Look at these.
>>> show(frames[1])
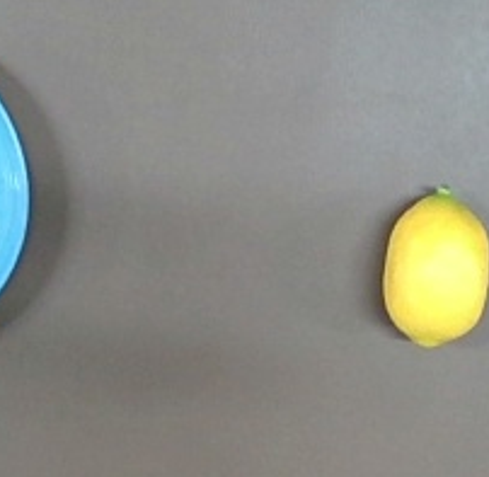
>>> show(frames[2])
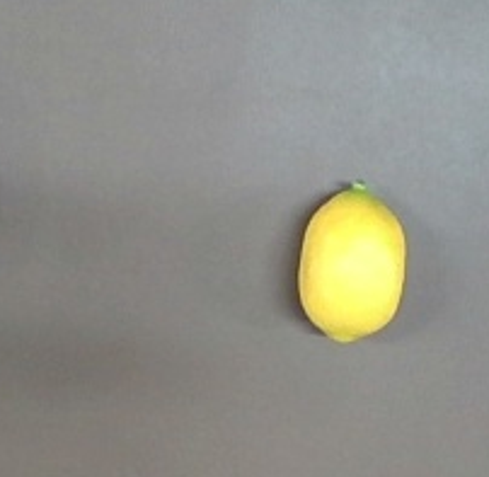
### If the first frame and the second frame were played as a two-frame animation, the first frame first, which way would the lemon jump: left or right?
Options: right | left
left

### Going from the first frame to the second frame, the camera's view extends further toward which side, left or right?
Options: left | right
right

